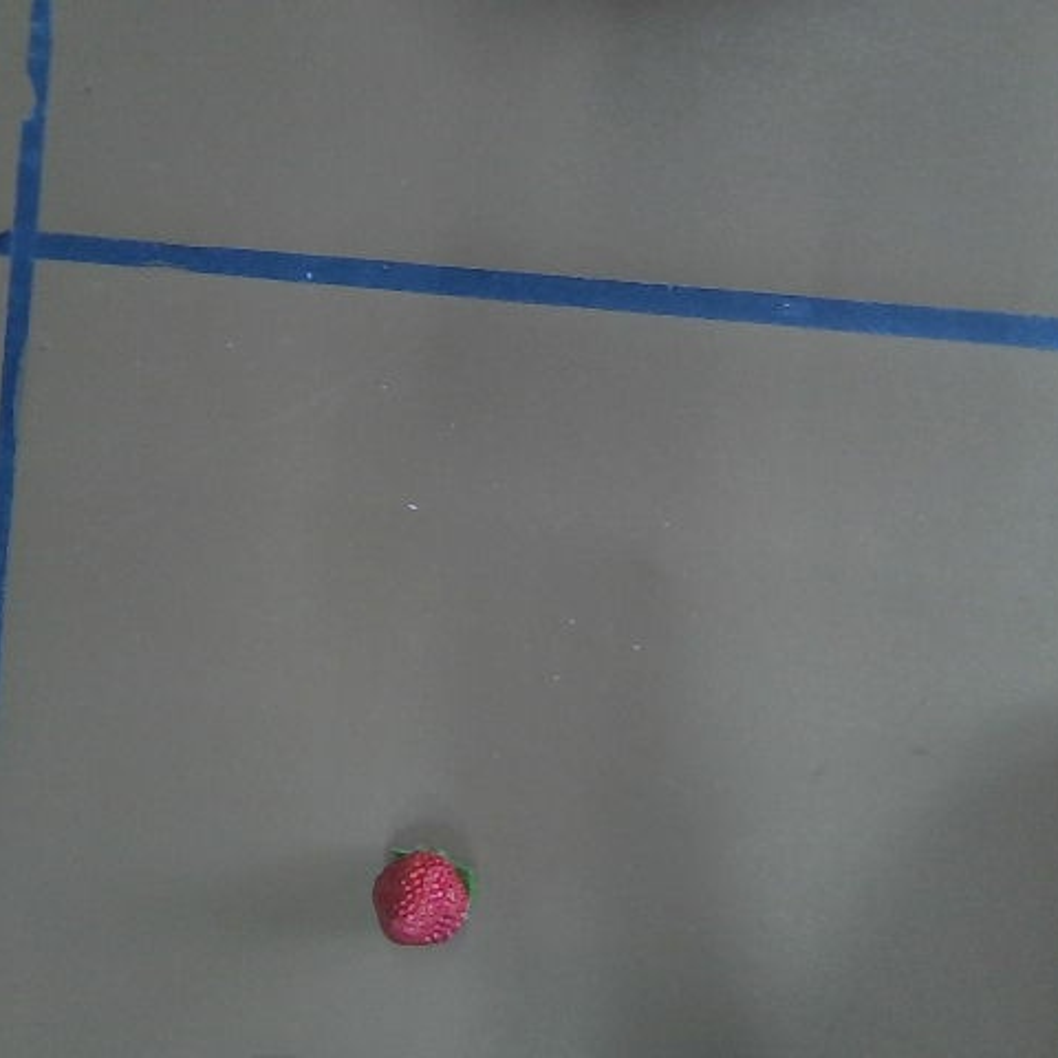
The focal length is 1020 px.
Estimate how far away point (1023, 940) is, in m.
0.328
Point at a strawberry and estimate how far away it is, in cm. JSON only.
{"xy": [419, 891], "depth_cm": 33.8}
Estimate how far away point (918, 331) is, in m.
0.324
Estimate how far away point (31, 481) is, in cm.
38.0
